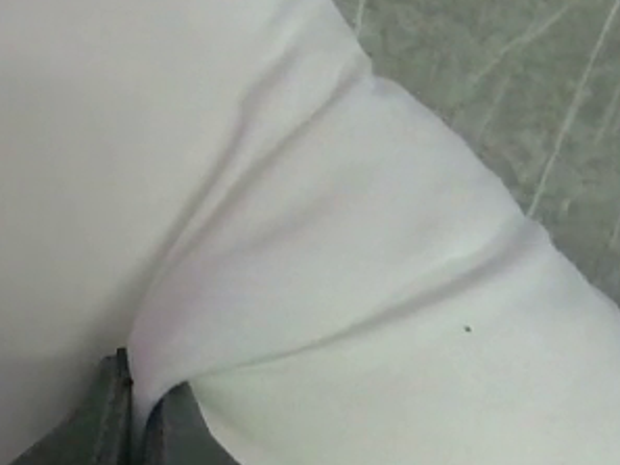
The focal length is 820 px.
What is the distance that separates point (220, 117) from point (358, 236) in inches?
1.57

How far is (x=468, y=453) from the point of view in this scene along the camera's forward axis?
184 mm

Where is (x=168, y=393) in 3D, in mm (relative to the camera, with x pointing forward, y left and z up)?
(123, 22, -25)

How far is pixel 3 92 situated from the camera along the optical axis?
165mm

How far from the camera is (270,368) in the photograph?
16.4 cm

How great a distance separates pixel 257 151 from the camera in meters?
0.182

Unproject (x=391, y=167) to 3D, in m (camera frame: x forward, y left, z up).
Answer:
(0.197, -0.018, 0.015)

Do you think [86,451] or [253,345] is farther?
[253,345]

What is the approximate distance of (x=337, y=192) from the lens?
18.6cm

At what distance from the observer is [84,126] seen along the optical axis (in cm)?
16.9

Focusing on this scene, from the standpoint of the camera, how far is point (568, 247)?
1.834 feet

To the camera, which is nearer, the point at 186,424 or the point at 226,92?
the point at 186,424

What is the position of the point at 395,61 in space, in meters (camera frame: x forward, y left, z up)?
(0.401, -0.039, 0.080)

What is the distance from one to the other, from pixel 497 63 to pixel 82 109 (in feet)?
1.102

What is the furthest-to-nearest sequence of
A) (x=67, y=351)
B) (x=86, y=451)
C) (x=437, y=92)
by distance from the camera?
(x=437, y=92) > (x=67, y=351) > (x=86, y=451)

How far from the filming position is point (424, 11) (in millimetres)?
413

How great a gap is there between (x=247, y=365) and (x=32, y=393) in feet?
0.143

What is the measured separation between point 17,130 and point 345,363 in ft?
0.277

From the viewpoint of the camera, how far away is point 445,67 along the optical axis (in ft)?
1.413

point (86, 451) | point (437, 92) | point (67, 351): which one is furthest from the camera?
point (437, 92)

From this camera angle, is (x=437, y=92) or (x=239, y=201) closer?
(x=239, y=201)

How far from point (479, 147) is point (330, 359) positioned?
0.311 meters

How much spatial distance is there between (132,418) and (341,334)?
7.1 cm
